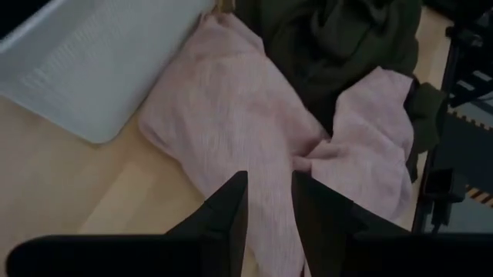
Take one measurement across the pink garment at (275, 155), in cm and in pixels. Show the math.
Real size ≈ 34.8 cm
Edge pixels: (143, 108), (407, 202)
Size in pixels = √((407 − 143)² + (202 − 108)²) = 280 px
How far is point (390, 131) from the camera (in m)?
0.326
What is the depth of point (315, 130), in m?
0.327
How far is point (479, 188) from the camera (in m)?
1.524
